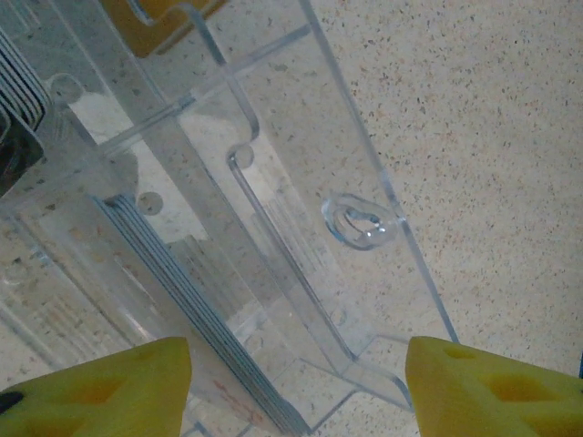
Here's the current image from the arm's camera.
Work out how far the spot at (275,222) is from the camera's viewpoint. -> about 181 millimeters
distance the spot at (498,264) and the spot at (275,222) -> about 206 millimeters
Is the spot at (520,282) in excess of 700 millimeters from the lens? (Y/N) -> N
Say the depth of the spot at (61,145). -> about 131 millimeters
How far does the camera sit from the spot at (67,146)? -> about 132 millimeters
depth of the spot at (170,51) -> about 147 millimeters
What's the depth of the spot at (498,264) in this frame? -> about 285 millimeters
